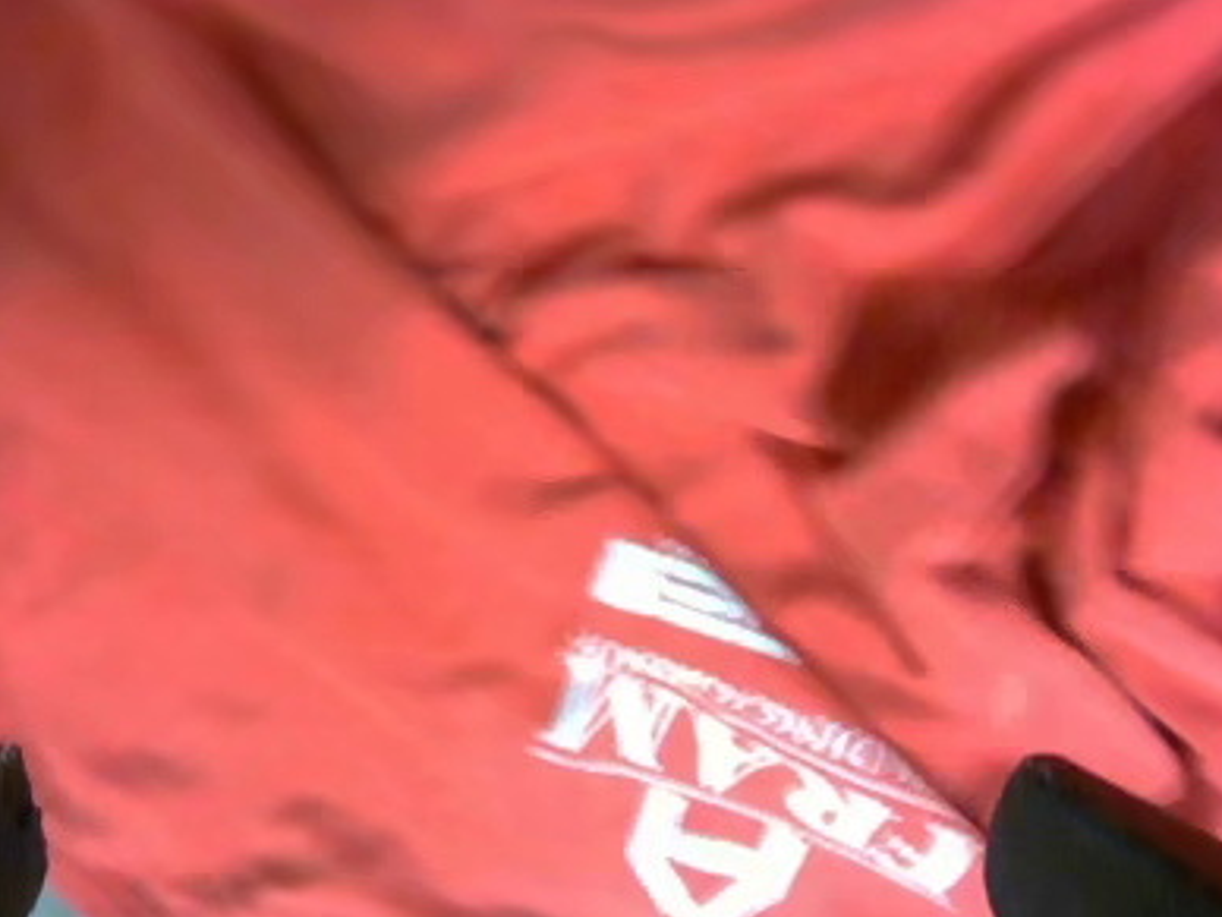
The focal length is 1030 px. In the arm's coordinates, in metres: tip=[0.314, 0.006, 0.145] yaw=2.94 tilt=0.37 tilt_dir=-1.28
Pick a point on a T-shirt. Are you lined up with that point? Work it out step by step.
T-shirt: pixel (631, 357)
Spot straight below the gripper: (630, 505)
Gap right in the picture ~ 0.000 m
Gap up in the picture ~ 0.036 m
Picture right, in the arm's axes = (cos(yaw), sin(yaw)) = (cos(2.94), sin(2.94)) = (-0.980, 0.200)
Picture up, in the arm's axes = (-sin(yaw), cos(yaw)) = (-0.200, -0.980)
Move = gap right * picture right + gap up * picture up = 0.000 * (-0.980, 0.200) + 0.036 * (-0.200, -0.980) = (-0.007, -0.035) m
New position = tip + move = (0.314, 0.006) + (-0.007, -0.035) = (0.307, -0.029) m
Length of the move = sqrt((-0.007)**2 + (-0.035)**2) = 0.036 m
Lined up (within 0.02 m)? 0.036 >= 0.02, so no
